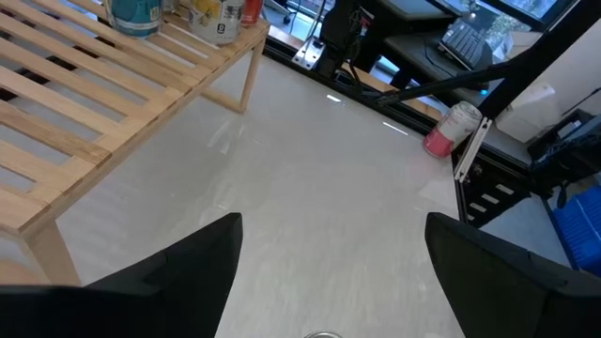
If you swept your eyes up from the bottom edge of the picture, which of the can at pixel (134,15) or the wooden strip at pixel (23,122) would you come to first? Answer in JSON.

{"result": "the wooden strip"}

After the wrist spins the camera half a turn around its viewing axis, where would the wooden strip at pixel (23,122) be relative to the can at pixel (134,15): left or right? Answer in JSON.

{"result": "right"}

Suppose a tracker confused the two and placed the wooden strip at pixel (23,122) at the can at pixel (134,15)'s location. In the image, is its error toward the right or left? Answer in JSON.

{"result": "right"}

